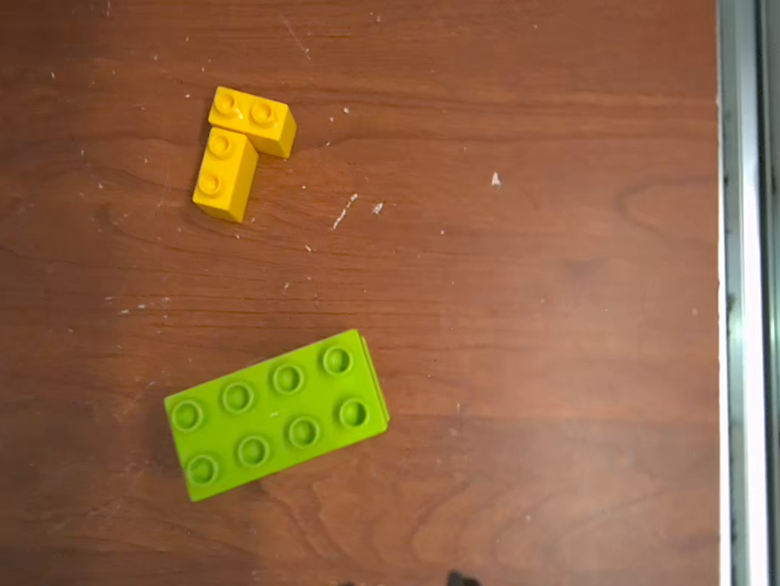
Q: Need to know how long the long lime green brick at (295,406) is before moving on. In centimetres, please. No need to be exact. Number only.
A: 7
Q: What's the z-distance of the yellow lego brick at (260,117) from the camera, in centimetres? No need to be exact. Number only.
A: 22
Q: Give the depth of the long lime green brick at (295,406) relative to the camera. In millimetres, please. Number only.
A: 174
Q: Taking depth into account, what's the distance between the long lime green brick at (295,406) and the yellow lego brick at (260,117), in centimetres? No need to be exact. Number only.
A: 12
